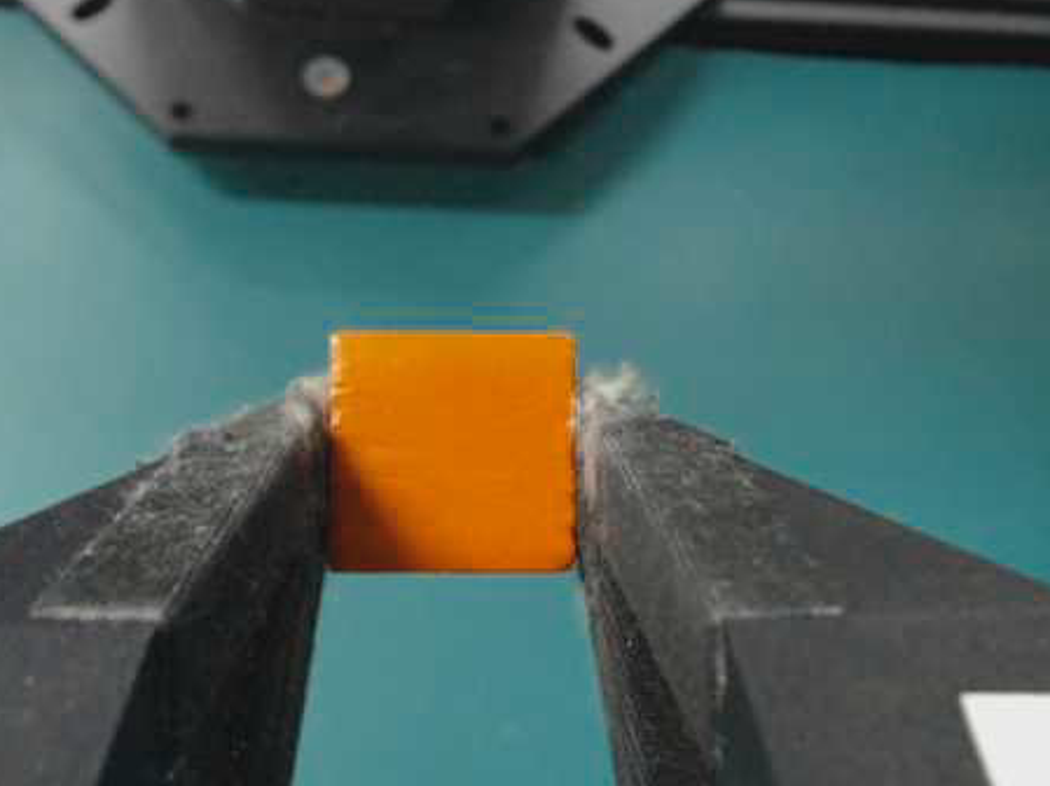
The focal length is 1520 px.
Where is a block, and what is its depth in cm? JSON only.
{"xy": [452, 447], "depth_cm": 15.6}
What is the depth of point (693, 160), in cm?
37.3
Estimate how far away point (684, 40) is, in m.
0.386
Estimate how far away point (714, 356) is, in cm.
34.8
